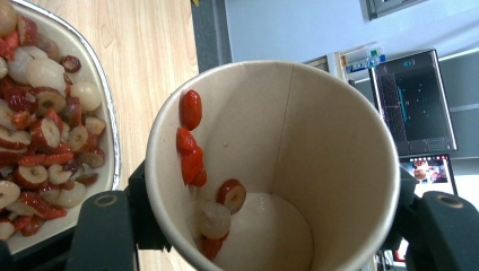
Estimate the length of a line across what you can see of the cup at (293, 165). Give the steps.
True size ≈ 7.1 cm
Opposite edges: (146, 165), (398, 165)
Size in the image = 398 - 146 = 252 px
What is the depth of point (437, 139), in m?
1.42
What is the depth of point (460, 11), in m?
1.03
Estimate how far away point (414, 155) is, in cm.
145.7
